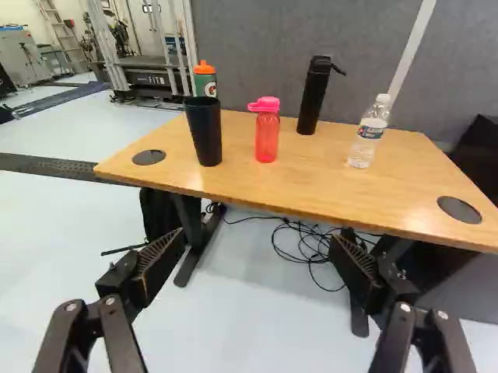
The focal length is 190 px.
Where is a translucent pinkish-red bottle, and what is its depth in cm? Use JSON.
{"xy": [267, 137], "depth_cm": 50.4}
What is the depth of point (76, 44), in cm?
490.1
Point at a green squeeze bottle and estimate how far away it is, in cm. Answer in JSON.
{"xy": [205, 83], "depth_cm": 62.5}
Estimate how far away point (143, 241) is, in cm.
115.2
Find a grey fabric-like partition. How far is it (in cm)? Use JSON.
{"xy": [257, 46], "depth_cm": 74.8}
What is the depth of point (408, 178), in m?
0.525
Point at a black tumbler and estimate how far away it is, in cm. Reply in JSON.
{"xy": [205, 132], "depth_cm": 46.2}
